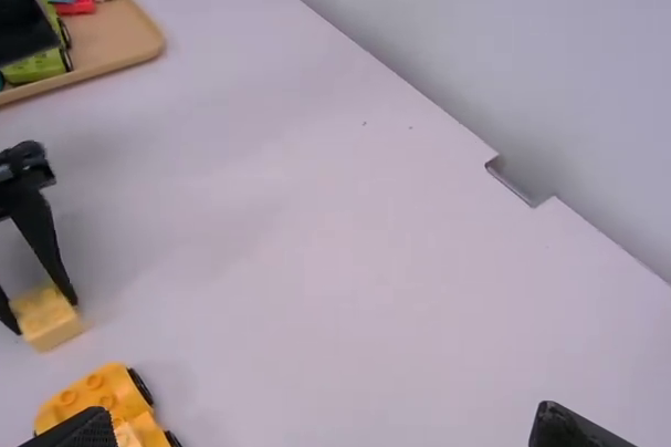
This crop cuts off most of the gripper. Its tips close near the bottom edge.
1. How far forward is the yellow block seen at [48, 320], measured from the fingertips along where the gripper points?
6.8 inches
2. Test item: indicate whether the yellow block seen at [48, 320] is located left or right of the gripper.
left
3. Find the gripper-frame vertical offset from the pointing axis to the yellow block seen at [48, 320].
down: 3.2 inches
